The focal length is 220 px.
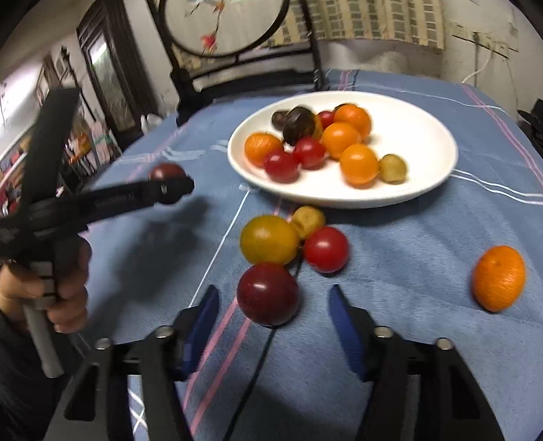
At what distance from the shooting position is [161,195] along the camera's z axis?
158 mm

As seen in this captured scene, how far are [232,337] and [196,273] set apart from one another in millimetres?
65

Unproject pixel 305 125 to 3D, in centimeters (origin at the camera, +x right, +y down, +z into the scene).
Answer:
(3.3, -9.6, 20.7)

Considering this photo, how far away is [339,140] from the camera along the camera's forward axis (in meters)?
0.195

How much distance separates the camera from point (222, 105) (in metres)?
0.479

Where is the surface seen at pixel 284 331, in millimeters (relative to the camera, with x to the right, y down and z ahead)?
(8, 69, 125)

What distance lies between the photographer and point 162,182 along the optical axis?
158 mm

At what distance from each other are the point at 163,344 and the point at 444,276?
17.0 centimetres

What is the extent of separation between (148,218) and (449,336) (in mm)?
313

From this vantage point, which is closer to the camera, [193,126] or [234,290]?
[234,290]

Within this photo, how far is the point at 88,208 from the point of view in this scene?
0.302 feet

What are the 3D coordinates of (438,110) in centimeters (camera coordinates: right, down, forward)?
(29.6, -20.3, 27.5)

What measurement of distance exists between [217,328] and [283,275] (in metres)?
0.064

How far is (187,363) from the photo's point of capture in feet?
0.202

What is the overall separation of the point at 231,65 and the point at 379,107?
33.5 cm

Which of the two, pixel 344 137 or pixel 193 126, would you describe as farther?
pixel 193 126

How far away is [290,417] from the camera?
3.37 inches

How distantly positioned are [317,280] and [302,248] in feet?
0.089

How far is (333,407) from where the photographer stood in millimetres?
85

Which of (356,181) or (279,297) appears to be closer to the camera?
(279,297)

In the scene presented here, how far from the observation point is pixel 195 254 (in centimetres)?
18.6

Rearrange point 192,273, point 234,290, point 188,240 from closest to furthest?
point 234,290, point 192,273, point 188,240

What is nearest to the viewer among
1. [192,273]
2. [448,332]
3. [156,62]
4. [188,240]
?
[448,332]
